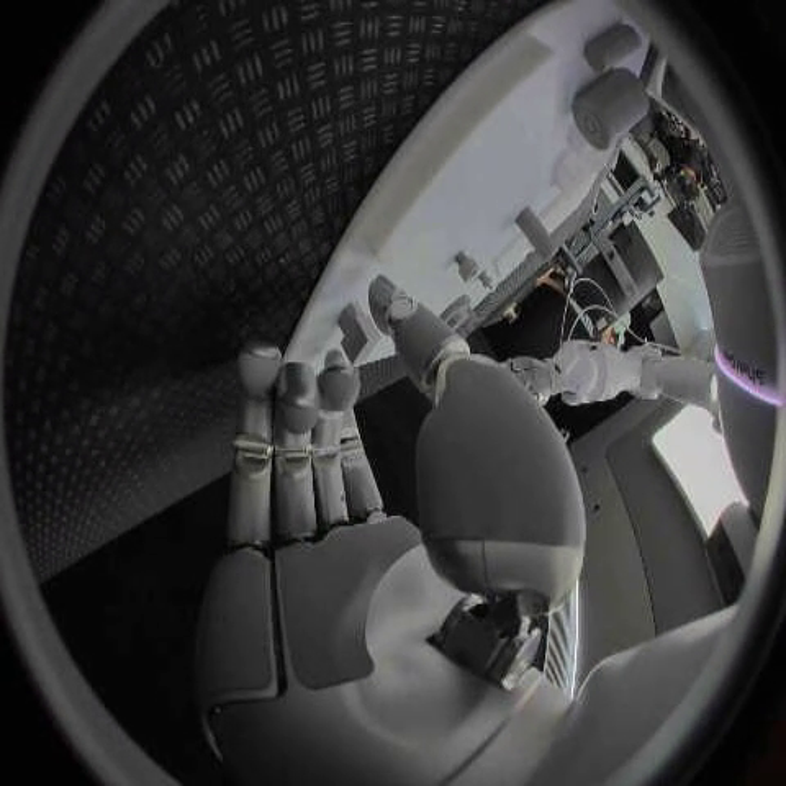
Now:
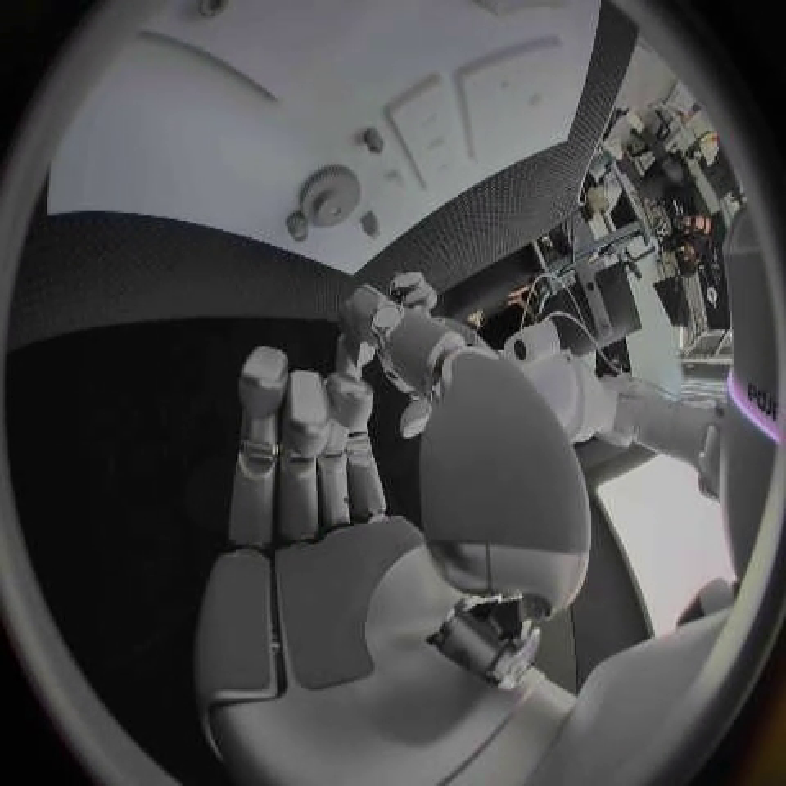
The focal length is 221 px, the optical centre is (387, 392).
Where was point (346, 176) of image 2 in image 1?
[465, 304]
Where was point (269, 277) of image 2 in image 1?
[394, 367]
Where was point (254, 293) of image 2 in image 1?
[380, 380]
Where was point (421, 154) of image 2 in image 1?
[503, 269]
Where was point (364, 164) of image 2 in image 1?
[472, 290]
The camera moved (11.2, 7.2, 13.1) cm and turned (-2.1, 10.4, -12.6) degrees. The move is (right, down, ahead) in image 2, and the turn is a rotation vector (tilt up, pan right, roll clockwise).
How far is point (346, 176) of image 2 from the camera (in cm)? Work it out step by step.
Same point in image 1: (465, 304)
Lens distortion: too large to triangulate
Depth ≈ 16.3 cm
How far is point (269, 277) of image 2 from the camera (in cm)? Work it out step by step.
Same point in image 1: (394, 367)
Lens distortion: too large to triangulate
Depth ≈ 26.1 cm
